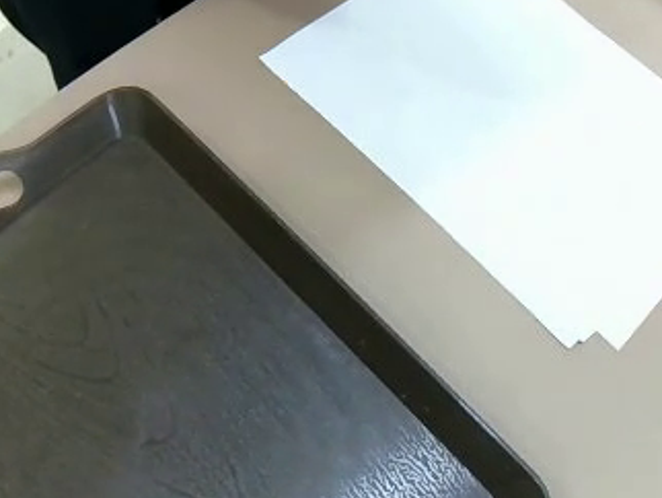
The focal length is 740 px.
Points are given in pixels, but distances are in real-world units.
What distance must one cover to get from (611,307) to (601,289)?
0.046 feet

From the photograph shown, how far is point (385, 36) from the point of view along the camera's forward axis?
1.788 feet

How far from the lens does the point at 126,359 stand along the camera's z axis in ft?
1.39

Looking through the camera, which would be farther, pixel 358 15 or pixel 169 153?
pixel 358 15

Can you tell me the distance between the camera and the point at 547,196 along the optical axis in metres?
0.49

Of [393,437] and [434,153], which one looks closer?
[393,437]

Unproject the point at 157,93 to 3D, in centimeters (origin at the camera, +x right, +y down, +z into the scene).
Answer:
(-12.3, -11.2, 51.2)

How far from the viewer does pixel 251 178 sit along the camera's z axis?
0.48 metres

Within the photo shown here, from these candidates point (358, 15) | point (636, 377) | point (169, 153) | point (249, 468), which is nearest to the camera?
point (249, 468)

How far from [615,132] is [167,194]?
0.32 metres

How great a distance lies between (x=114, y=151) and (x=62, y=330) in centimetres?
12.9

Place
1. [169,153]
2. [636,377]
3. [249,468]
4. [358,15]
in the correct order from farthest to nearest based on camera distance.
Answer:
1. [358,15]
2. [169,153]
3. [636,377]
4. [249,468]

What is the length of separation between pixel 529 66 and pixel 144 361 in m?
0.35

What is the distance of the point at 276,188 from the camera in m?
0.48

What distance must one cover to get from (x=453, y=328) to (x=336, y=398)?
8.5cm

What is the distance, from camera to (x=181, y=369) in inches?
16.63

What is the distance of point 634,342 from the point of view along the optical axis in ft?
1.47

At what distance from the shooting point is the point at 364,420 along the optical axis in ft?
1.36

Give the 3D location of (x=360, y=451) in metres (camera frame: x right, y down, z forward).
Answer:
(0.017, 0.114, 0.406)

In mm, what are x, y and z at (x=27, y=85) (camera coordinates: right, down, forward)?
(-668, -377, 1535)

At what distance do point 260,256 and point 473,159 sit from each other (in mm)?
162

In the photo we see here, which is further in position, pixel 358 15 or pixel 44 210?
pixel 358 15

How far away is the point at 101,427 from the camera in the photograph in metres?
0.41
